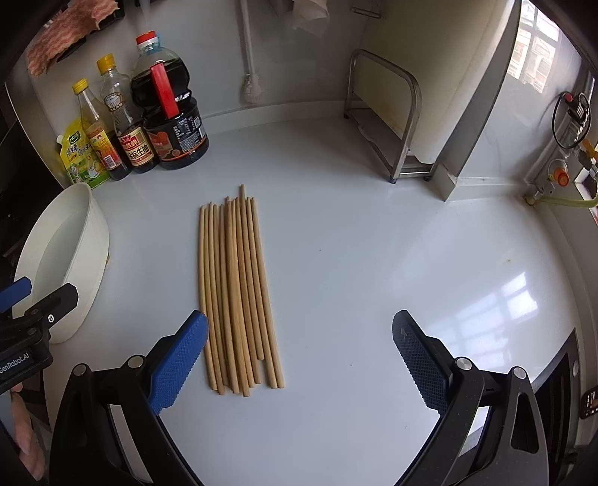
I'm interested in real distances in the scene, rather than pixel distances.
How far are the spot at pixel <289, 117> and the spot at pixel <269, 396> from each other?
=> about 47.4cm
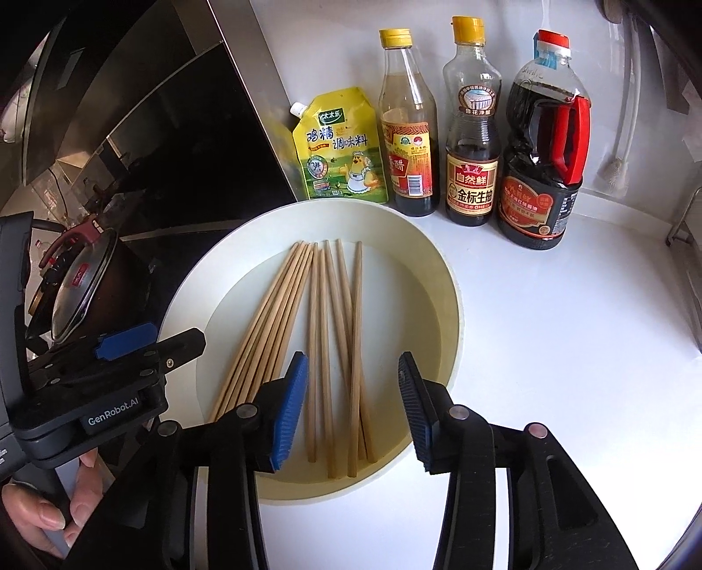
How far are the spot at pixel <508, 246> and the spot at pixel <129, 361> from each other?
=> about 37.3cm
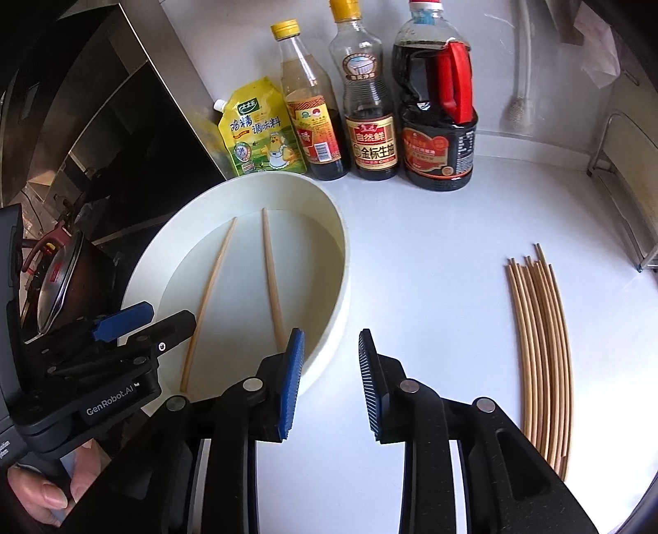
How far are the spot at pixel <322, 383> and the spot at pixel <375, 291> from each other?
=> about 10.6cm
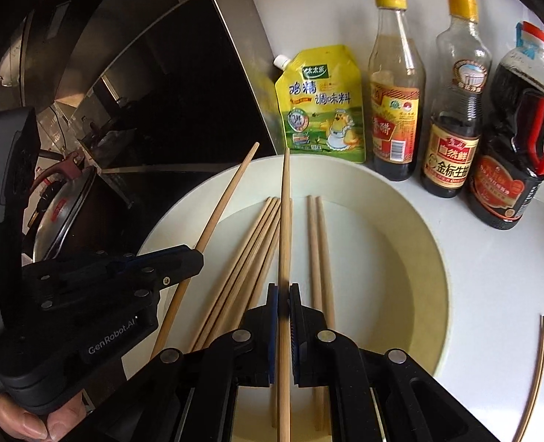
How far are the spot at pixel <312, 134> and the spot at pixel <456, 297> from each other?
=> about 28.3cm
